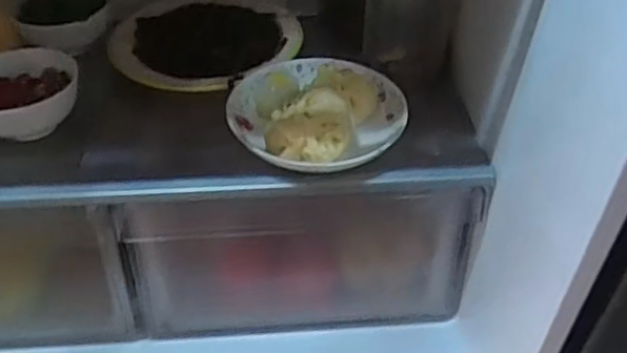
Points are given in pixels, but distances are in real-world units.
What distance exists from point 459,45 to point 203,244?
35.8 centimetres

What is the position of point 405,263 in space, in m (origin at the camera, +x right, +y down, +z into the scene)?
(0.103, 0.098, 0.692)

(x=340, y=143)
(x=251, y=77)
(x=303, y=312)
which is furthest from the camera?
(x=303, y=312)

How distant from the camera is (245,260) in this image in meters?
0.683

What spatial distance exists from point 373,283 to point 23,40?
0.474 m

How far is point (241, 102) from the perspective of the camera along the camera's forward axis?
617mm

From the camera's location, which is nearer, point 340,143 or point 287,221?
point 340,143

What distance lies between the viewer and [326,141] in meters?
0.546

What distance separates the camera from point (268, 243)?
68.3 centimetres

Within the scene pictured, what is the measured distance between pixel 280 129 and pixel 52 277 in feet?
1.055

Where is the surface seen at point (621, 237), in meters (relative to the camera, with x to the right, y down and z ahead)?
(0.211, 0.042, 0.423)

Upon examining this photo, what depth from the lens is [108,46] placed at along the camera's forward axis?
68.3cm

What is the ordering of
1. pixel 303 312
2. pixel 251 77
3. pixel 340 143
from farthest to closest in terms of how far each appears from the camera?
pixel 303 312, pixel 251 77, pixel 340 143

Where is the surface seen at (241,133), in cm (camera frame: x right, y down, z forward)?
(-6.7, -3.9, 57.0)

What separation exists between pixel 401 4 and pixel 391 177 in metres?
0.193

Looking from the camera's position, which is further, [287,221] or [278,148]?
[287,221]

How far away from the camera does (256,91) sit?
0.625 metres

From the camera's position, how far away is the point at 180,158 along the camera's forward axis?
756 millimetres

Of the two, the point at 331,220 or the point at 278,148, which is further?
the point at 331,220

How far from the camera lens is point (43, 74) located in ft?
2.038

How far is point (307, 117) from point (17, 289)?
385mm

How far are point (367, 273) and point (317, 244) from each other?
6.9 centimetres

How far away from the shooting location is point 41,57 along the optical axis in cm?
61.8
